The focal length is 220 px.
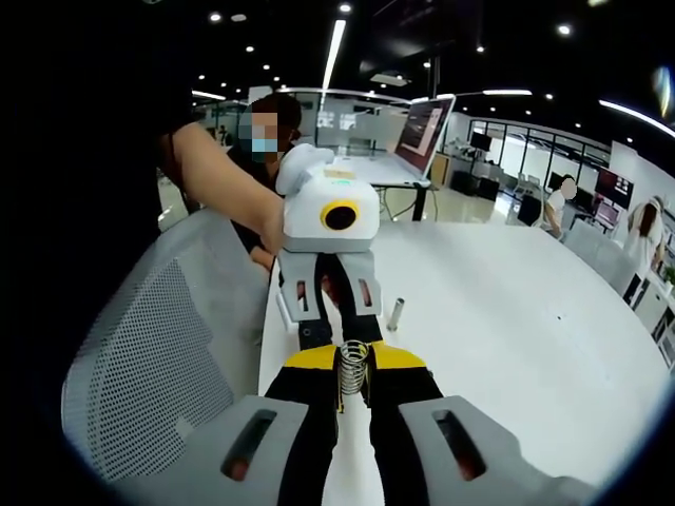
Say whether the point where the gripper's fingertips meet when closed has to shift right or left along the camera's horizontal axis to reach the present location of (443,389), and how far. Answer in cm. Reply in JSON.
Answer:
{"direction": "right", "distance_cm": 12.1}

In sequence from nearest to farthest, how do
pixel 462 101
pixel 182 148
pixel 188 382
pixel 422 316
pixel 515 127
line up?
pixel 188 382 < pixel 182 148 < pixel 422 316 < pixel 515 127 < pixel 462 101

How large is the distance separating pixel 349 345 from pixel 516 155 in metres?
6.32

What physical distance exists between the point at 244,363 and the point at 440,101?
72.2 cm

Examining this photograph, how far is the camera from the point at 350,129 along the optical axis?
15.548 ft

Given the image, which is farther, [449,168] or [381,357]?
[449,168]

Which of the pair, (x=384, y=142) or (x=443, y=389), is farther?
(x=384, y=142)

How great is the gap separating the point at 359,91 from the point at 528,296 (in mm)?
5719

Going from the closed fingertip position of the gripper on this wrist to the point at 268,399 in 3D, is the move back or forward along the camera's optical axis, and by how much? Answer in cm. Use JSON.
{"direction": "back", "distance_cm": 6.7}

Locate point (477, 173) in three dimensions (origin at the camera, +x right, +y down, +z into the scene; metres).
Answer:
(3.052, -1.796, 4.358)

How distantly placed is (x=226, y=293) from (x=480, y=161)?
5.61 metres

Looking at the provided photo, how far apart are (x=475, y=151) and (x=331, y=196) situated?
5.55 m

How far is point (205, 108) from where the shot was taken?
3863mm

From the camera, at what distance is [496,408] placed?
0.19 meters

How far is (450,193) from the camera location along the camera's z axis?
4.36 meters

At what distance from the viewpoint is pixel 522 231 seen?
77.3cm

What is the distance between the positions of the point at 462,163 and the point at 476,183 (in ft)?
1.78

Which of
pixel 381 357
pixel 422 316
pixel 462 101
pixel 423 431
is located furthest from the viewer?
pixel 462 101

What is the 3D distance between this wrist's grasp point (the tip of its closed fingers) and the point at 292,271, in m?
0.08

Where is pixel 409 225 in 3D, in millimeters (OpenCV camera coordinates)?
(198, -79, 676)

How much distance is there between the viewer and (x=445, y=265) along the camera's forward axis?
0.49 meters

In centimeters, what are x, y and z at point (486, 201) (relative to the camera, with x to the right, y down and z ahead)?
(313.6, -108.5, 421.3)

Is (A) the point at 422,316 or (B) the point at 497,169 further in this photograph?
(B) the point at 497,169

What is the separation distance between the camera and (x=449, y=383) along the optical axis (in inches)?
9.22

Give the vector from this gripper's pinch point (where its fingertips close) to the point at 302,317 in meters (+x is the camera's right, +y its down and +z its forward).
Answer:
(-0.035, -0.014, 0.027)

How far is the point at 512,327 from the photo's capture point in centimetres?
31.4

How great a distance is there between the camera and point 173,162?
0.23 m
